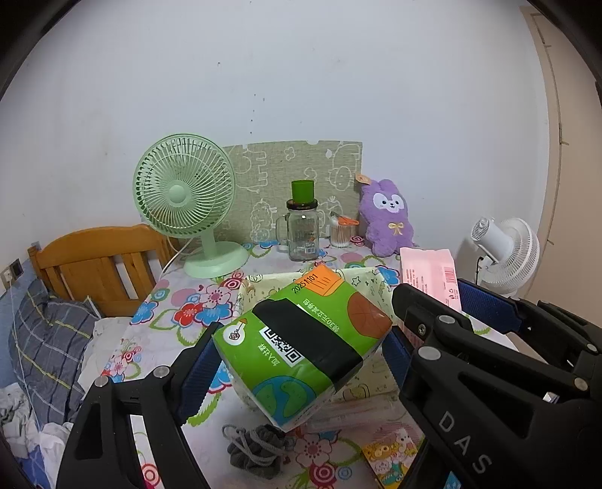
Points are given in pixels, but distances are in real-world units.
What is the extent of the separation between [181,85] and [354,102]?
48.3cm

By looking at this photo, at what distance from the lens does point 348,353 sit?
9.2cm

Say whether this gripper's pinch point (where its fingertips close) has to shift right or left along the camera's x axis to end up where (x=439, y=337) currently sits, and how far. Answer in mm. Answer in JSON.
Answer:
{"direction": "right", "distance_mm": 50}

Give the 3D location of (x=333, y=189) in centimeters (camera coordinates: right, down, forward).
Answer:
(8.6, -20.8, 63.4)

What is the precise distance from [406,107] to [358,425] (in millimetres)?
756

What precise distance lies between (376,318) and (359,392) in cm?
17.9

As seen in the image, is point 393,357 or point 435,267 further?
point 435,267

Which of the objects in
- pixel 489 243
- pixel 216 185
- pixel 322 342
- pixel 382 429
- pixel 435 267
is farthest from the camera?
pixel 489 243

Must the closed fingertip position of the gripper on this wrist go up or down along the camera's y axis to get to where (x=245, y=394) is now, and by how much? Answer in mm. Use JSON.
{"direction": "down", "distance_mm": 103}

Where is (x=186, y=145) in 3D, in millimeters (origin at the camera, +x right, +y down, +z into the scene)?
(-212, -212, 339)

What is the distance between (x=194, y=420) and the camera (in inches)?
8.44

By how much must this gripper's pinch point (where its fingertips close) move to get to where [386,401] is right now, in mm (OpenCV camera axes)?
(97, 127, 92)

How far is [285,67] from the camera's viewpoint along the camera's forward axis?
1.475ft

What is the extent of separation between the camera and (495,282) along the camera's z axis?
59.2 centimetres

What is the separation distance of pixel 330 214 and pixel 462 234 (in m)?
0.545

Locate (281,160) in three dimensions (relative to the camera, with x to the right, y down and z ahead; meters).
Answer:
(-0.058, -0.276, 0.582)

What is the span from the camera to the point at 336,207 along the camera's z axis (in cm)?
66.0

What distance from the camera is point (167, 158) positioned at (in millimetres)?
339

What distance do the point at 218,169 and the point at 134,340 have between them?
352 mm

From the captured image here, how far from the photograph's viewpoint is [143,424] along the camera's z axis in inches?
7.49

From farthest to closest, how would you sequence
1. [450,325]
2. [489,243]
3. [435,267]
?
[489,243], [435,267], [450,325]

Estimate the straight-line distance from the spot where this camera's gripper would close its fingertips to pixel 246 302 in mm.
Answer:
180

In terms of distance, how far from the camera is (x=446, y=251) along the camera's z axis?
139 mm

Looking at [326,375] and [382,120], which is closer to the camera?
[326,375]

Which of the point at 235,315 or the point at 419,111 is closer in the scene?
the point at 235,315

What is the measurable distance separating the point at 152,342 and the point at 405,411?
403 mm

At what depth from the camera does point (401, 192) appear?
65.4cm
